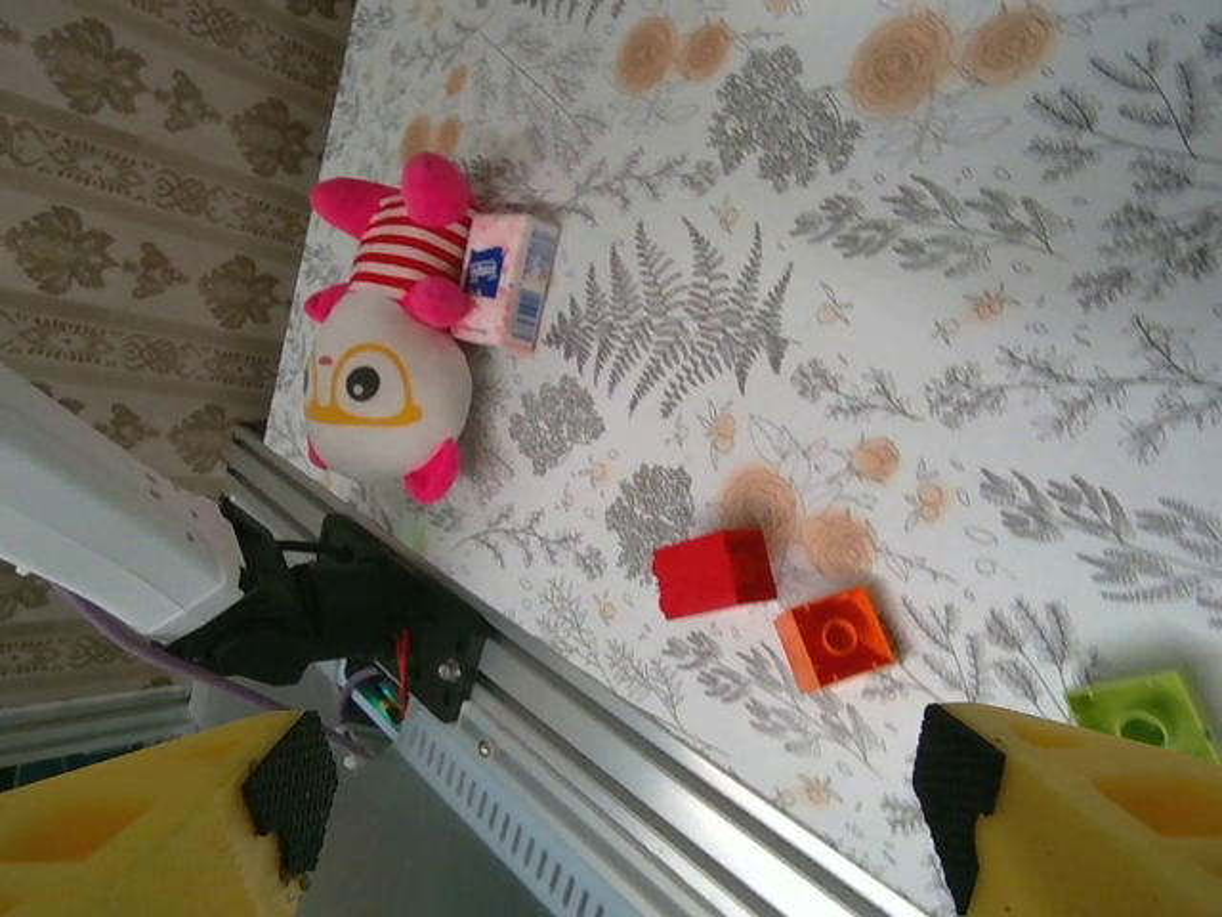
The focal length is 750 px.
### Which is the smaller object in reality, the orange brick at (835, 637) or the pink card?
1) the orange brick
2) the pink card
1)

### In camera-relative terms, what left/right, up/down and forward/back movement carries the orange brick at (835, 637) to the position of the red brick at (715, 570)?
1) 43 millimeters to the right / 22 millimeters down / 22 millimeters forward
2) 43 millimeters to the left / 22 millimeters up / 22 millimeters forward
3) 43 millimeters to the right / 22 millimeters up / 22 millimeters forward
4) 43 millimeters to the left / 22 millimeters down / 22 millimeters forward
2)

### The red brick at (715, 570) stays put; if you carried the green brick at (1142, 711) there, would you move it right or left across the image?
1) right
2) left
2)

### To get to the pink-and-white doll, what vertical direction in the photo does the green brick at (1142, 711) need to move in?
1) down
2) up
2)

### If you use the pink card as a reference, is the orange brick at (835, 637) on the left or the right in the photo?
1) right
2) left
1)

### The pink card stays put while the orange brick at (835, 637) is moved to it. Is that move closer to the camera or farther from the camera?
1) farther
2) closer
1)

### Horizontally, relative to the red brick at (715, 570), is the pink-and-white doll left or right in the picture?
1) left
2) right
1)

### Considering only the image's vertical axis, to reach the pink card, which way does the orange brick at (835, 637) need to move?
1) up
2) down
1)

